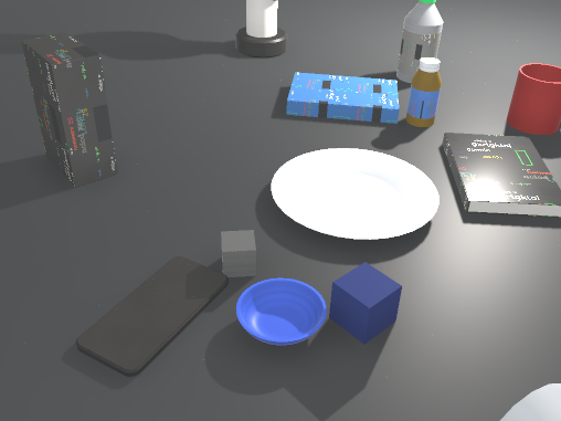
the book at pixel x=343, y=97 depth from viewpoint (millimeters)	978
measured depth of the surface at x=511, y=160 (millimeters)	830
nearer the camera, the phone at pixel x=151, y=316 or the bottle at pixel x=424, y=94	phone
